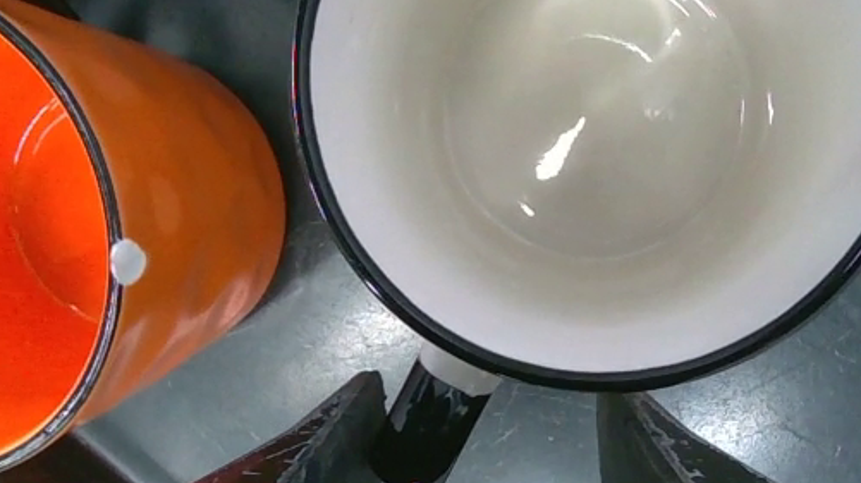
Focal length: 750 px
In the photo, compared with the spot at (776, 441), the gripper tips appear higher.
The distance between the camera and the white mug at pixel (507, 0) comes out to 115 mm.
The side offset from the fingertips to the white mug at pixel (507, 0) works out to 4 mm right.
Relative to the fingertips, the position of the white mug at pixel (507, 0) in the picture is higher.
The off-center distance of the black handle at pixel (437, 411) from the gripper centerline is 8 mm left.
